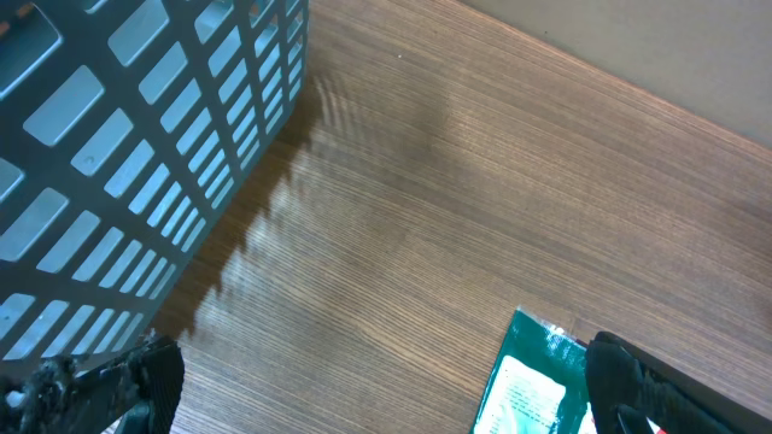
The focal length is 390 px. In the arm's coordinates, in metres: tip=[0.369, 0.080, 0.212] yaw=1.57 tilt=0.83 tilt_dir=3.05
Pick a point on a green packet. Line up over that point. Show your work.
Green packet: pixel (534, 397)
Where the gripper would land: (353, 365)
Gap right in the image ≈ 0.141 m
Gap up in the image ≈ -0.022 m
Image right, in the arm's axes = (cos(yaw), sin(yaw)) = (cos(1.57), sin(1.57)) = (0.001, 1.000)
Image up, in the arm's axes = (-sin(yaw), cos(yaw)) = (-1.000, 0.001)
Move = gap right × image right + gap up × image up = 0.141 × (0.001, 1.000) + (-0.022) × (-1.000, 0.001) = (0.022, 0.141) m
New position = tip + move = (0.369, 0.080) + (0.022, 0.141) = (0.391, 0.221) m
Length of the move = √(0.022² + 0.141²) = 0.143 m
Lined up before the move (within 0.02 m)? 0.143 ≥ 0.02, so no
